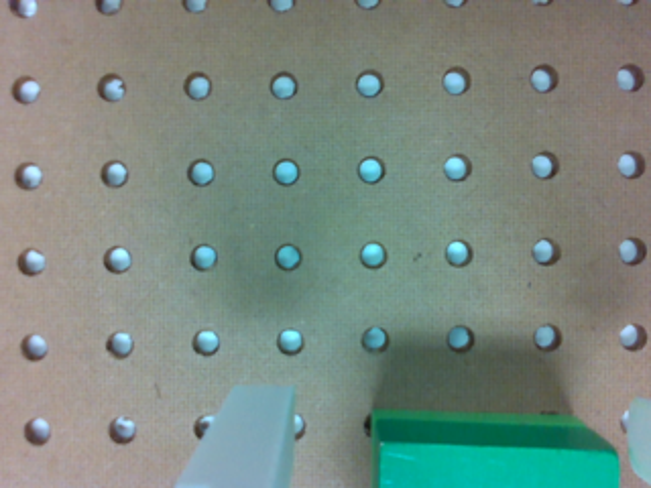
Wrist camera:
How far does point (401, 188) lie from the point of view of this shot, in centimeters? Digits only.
18.3
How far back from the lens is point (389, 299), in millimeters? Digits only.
184
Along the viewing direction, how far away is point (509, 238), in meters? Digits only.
0.183
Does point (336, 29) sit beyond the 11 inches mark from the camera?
no
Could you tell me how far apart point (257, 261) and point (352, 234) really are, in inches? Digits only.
1.2
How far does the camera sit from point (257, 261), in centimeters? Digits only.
18.4
